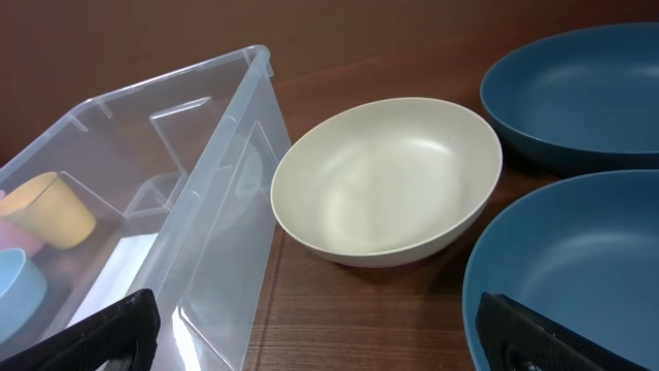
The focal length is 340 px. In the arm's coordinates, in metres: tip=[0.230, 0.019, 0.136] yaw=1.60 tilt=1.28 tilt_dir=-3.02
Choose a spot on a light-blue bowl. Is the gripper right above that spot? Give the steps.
Light-blue bowl: pixel (24, 284)
Where the gripper would land: below the image
Gap right in the image ~ -0.354 m
Gap up in the image ~ 0.131 m
Image right, in the arm's axes = (cos(yaw), sin(yaw)) = (cos(1.60), sin(1.60)) = (-0.029, 1.000)
Image up, in the arm's axes = (-sin(yaw), cos(yaw)) = (-1.000, -0.029)
Move = gap right * image right + gap up * image up = -0.354 * (-0.029, 1.000) + 0.131 * (-1.000, -0.029) = (-0.121, -0.358) m
Goal = tip + move = (0.230, 0.019) + (-0.121, -0.358) = (0.109, -0.339) m
Distance to move = sqrt((-0.121)**2 + (-0.358)**2) = 0.378 m
Lined up (within 0.02 m)? 0.378 >= 0.02, so no
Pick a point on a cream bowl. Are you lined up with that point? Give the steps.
Cream bowl: pixel (385, 179)
Where the gripper would land: below the image
Gap right in the image ~ 0.017 m
Gap up in the image ~ 0.211 m
Image right, in the arm's axes = (cos(yaw), sin(yaw)) = (cos(1.60), sin(1.60)) = (-0.029, 1.000)
Image up, in the arm's axes = (-sin(yaw), cos(yaw)) = (-1.000, -0.029)
Move = gap right * image right + gap up * image up = 0.017 * (-0.029, 1.000) + 0.211 * (-1.000, -0.029) = (-0.211, 0.011) m
Goal = tip + move = (0.230, 0.019) + (-0.211, 0.011) = (0.019, 0.030) m
Distance to move = sqrt((-0.211)**2 + 0.011**2) = 0.211 m
Lined up (within 0.02 m)? 0.211 >= 0.02, so no
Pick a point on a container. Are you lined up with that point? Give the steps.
Container: pixel (166, 149)
Where the gripper would land: below the image
Gap right in the image ~ -0.256 m
Gap up in the image ~ 0.312 m
Image right, in the arm's axes = (cos(yaw), sin(yaw)) = (cos(1.60), sin(1.60)) = (-0.029, 1.000)
Image up, in the arm's axes = (-sin(yaw), cos(yaw)) = (-1.000, -0.029)
Move = gap right * image right + gap up * image up = -0.256 * (-0.029, 1.000) + 0.312 * (-1.000, -0.029) = (-0.305, -0.265) m
Goal = tip + move = (0.230, 0.019) + (-0.305, -0.265) = (-0.075, -0.246) m
Distance to move = sqrt((-0.305)**2 + (-0.265)**2) = 0.404 m
Lined up (within 0.02 m)? 0.404 >= 0.02, so no
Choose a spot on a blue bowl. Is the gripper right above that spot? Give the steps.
Blue bowl: pixel (570, 89)
Where the gripper would land: below the image
Gap right in the image ~ 0.222 m
Gap up in the image ~ 0.277 m
Image right, in the arm's axes = (cos(yaw), sin(yaw)) = (cos(1.60), sin(1.60)) = (-0.029, 1.000)
Image up, in the arm's axes = (-sin(yaw), cos(yaw)) = (-1.000, -0.029)
Move = gap right * image right + gap up * image up = 0.222 * (-0.029, 1.000) + 0.277 * (-1.000, -0.029) = (-0.283, 0.214) m
Goal = tip + move = (0.230, 0.019) + (-0.283, 0.214) = (-0.053, 0.233) m
Distance to move = sqrt((-0.283)**2 + 0.214**2) = 0.355 m
Lined up (within 0.02 m)? 0.355 >= 0.02, so no
